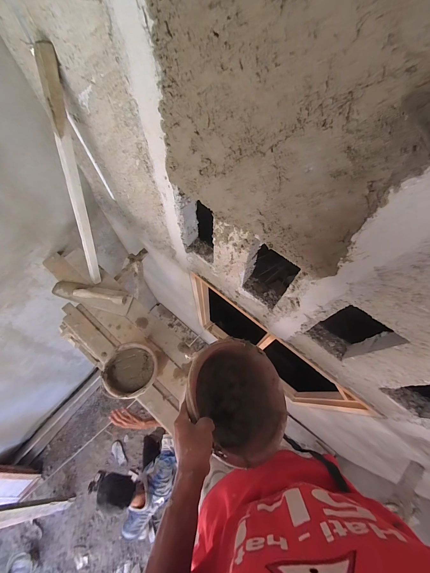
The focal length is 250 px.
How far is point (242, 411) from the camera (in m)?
0.52
